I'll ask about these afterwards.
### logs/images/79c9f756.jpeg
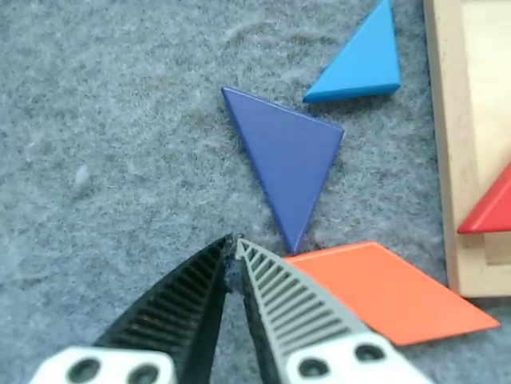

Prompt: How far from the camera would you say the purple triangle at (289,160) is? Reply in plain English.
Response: The purple triangle at (289,160) sits about 12.6 centimetres away.

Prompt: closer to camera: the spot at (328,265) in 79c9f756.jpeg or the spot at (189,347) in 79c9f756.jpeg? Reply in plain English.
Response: The spot at (189,347) in 79c9f756.jpeg is closer to the camera.

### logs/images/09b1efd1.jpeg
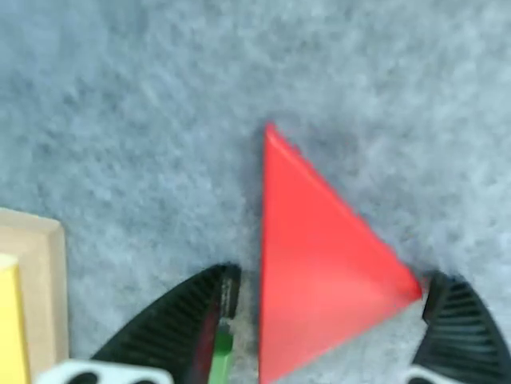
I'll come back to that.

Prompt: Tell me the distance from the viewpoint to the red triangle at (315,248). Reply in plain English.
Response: The depth is 10.1 centimetres.

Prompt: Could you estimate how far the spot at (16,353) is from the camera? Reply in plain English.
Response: 12.6 centimetres or so.

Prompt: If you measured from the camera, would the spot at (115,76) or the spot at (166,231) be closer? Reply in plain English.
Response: I'd say the spot at (115,76).

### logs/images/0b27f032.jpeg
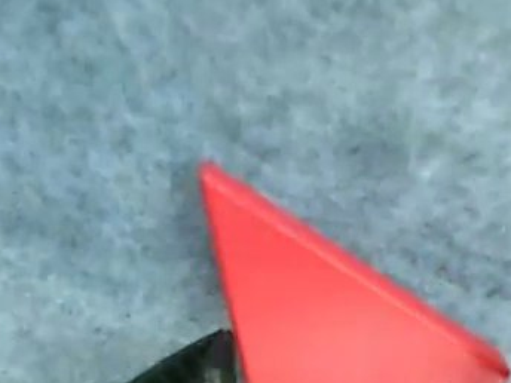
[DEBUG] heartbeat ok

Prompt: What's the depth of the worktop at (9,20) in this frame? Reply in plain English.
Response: Roughly 11.1 centimetres.

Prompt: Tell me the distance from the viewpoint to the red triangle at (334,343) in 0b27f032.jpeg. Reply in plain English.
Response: 11.5 centimetres from the camera.

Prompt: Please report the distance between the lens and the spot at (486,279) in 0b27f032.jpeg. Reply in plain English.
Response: Approximately 12.3 centimetres.

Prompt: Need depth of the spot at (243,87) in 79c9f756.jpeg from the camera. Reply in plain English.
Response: 13.9 centimetres, roughly.

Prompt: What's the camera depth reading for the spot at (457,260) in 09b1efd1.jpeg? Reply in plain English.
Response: Roughly 10.9 centimetres from the viewpoint.

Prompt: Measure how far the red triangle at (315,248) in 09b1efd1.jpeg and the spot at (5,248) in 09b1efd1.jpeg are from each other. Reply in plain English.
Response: Around 9.1 centimetres.

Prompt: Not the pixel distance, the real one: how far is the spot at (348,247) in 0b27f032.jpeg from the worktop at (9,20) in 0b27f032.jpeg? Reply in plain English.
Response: I'd say 6.9 centimetres.

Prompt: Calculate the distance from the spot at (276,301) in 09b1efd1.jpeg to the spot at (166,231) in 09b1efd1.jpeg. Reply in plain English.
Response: Best guess: 3.9 centimetres.

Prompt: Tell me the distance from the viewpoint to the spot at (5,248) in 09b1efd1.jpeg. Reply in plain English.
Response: About 10.6 centimetres.

